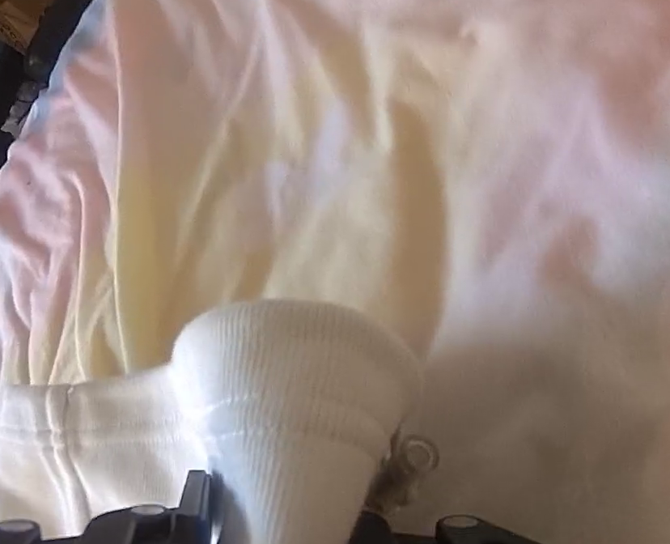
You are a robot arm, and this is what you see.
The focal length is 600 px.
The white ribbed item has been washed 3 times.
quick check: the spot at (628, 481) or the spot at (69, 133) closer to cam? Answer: the spot at (628, 481)
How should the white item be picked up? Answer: Pinch a fold and lift gently.
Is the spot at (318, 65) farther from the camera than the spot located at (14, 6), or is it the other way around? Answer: the spot located at (14, 6)
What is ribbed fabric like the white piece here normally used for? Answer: Ribbed fabric like this is normally used for stretchy parts of clothing, such as cuffs.
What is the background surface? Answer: It is a wrinkled cloth in soft pastel colours.
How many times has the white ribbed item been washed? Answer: The white ribbed item has been washed 3 times.
